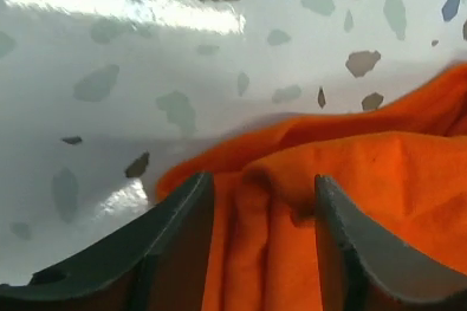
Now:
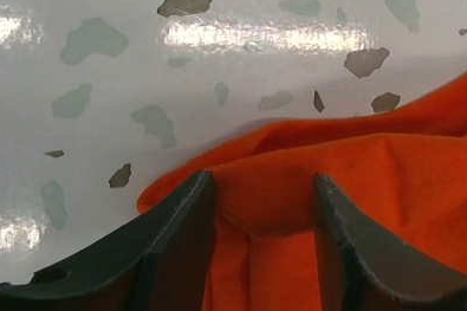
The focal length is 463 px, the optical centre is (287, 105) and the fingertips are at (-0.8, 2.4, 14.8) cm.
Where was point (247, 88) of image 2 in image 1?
[265, 80]
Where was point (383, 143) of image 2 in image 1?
[399, 141]
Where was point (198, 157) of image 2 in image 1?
[215, 148]
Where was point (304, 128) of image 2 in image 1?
[312, 122]
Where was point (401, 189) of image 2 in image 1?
[409, 183]
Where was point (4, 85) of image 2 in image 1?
[24, 60]
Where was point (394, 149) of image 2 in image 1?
[407, 146]
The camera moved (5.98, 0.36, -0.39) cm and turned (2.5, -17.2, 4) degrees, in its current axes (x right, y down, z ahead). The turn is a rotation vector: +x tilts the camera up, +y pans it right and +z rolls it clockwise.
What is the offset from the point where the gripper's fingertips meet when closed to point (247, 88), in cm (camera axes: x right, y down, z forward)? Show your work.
In image 1: (265, 80)
Lens distortion: small
Without the rotation = (265, 80) rotated by (-2.5, 17.2, -4) degrees = (405, 97)
Disparity in x = 405 - 247 = 158 px
Pixels from centre = 405 - 287 = 118 px
Depth = (focal length * move right - pixels from centre * move ahead) / disparity = (463 * 5.98 - 118 * (-0.39)) / 158 = (2768.74 - (-46.02)) / 158 = 2814.76 / 158 = 17.8 cm
Right of the camera = (x - centre x) * depth / focal length = (247 - 287) * 17.8 / 463 = -1.5 cm
Down from the camera = (y - centre y) * depth / focal length = (88 - 105) * 17.8 / 463 = -0.7 cm
From the fingertips = (right, down, depth) - fingertips = (-1.5, -0.7, 17.8) - (-0.8, 2.4, 14.8) = (-0.7, -3.1, 3.0) cm
Would closing now pinch that exact spot? no
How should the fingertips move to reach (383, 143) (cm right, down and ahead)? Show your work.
In image 1: (399, 141)
Lens distortion: small
Without the rotation = (399, 141) rotated by (-2.5, 17.2, -4) degrees = (567, 153)
Disparity in x = 567 - 383 = 184 px
Pixels from centre = 567 - 287 = 280 px
Depth = (focal length * move right - pixels from centre * move ahead) / disparity = (463 * 5.98 - 280 * (-0.39)) / 184 = (2768.74 - (-109.2)) / 184 = 2877.94 / 184 = 15.6 cm
Right of the camera = (x - centre x) * depth / focal length = (383 - 287) * 15.6 / 463 = 3.2 cm
Down from the camera = (y - centre y) * depth / focal length = (143 - 105) * 15.6 / 463 = 1.3 cm
From the fingertips = (right, down, depth) - fingertips = (3.2, 1.3, 15.6) - (-0.8, 2.4, 14.8) = (4.0, -1.1, 0.8) cm
Would closing now pinch that exact spot? maybe
